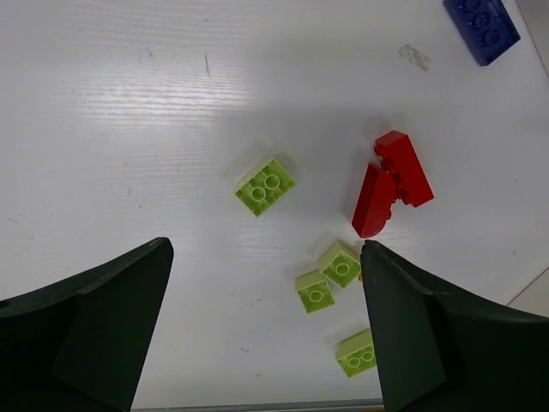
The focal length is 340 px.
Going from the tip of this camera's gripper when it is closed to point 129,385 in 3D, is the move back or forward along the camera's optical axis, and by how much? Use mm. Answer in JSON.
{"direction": "back", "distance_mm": 39}

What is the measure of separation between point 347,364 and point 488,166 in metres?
0.247

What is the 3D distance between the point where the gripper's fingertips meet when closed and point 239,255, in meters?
0.191

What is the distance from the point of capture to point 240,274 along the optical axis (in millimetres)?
343

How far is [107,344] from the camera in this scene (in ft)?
0.317

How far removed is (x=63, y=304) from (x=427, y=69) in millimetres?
309

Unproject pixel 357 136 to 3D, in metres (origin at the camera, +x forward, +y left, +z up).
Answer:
(0.302, -0.074, 0.065)

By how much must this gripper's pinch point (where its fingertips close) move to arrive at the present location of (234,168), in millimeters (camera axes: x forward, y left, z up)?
(157, 30, 53)

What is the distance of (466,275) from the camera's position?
35.7cm

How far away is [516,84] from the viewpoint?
0.292 meters

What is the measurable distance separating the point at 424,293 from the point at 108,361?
90 millimetres

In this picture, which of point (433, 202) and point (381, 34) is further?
point (433, 202)

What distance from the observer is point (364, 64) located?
282 millimetres

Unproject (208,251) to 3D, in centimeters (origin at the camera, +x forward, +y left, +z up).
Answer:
(33.3, 6.6, -4.2)

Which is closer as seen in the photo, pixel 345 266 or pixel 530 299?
pixel 345 266

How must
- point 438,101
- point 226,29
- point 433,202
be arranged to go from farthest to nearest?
point 433,202 > point 438,101 > point 226,29

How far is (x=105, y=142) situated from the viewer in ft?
0.960

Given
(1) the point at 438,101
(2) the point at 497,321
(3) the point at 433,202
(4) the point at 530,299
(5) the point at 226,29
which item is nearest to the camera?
(2) the point at 497,321

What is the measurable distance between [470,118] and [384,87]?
0.282ft

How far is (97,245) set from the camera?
325 mm

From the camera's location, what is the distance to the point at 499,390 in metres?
0.057

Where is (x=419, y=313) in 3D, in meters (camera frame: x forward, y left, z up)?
(0.084, -0.036, -0.026)

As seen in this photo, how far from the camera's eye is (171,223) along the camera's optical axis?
32.1cm

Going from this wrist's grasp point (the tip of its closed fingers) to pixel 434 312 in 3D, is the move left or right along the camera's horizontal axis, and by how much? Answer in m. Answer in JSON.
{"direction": "right", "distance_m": 0.042}

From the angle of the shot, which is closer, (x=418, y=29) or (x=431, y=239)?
(x=418, y=29)

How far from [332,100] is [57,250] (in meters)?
0.295

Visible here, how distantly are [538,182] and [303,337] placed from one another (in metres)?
0.286
